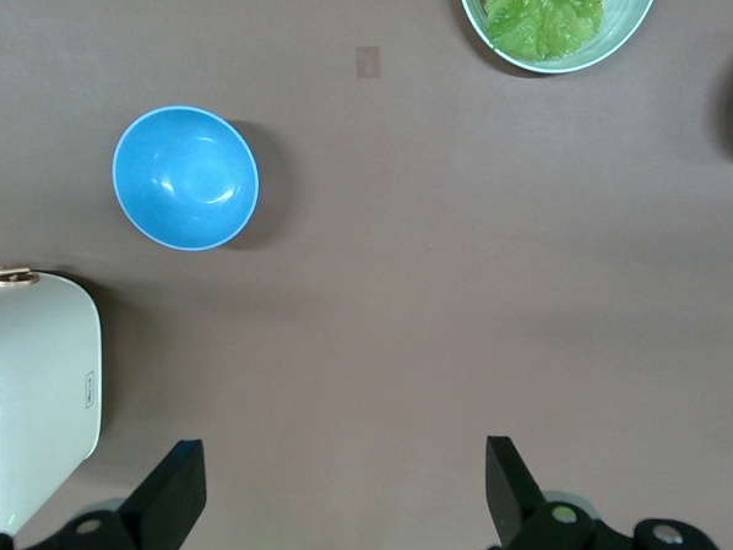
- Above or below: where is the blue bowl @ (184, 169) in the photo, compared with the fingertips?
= above
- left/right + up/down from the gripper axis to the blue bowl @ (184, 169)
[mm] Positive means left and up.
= (+191, +135)
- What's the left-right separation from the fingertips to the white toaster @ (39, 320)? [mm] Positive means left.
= +302
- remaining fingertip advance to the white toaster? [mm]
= 270
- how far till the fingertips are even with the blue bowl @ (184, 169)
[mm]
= 339
